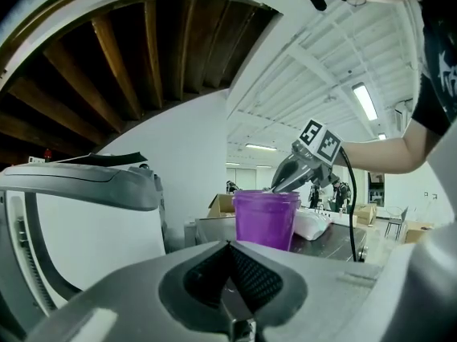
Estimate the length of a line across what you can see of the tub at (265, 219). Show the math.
Physical span ~ 13.2 cm
Edges: (235, 216), (294, 221)
Span in pixels = sqrt((294 - 235)**2 + (221 - 216)**2) = 59 px
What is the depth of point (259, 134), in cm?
336.9
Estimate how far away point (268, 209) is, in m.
0.226
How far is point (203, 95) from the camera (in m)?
1.420
